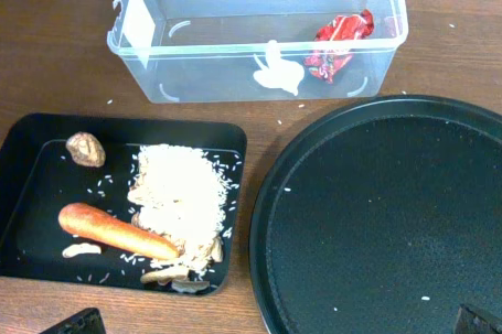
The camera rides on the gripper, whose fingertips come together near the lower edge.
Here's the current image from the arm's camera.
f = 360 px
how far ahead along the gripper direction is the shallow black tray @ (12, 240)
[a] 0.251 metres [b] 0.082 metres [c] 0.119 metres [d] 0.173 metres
[a] 0.251 metres
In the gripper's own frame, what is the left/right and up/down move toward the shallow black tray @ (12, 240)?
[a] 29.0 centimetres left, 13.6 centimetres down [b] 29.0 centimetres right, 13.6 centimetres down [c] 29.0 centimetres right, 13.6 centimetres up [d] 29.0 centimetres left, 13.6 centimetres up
[a] 29.0 centimetres left, 13.6 centimetres down
